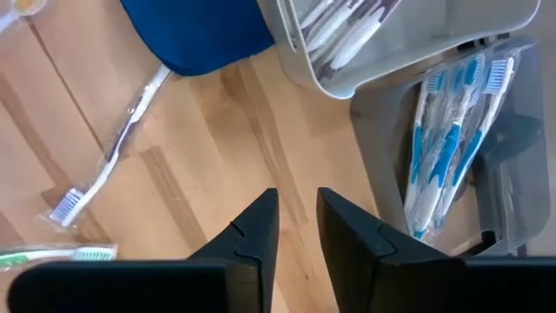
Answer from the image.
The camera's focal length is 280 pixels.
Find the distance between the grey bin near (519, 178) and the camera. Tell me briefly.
From the lens, the grey bin near (519, 178) is about 27.5 centimetres away.
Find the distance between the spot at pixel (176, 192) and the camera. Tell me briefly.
From the lens, the spot at pixel (176, 192) is about 25.6 centimetres away.
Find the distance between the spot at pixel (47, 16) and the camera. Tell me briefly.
From the lens, the spot at pixel (47, 16) is about 20.3 centimetres away.
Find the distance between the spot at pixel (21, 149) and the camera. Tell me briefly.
From the lens, the spot at pixel (21, 149) is about 21.7 centimetres away.
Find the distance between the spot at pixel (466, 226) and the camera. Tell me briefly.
From the lens, the spot at pixel (466, 226) is about 35.3 centimetres away.
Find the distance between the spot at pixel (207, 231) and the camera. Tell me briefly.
From the lens, the spot at pixel (207, 231) is about 27.2 centimetres away.
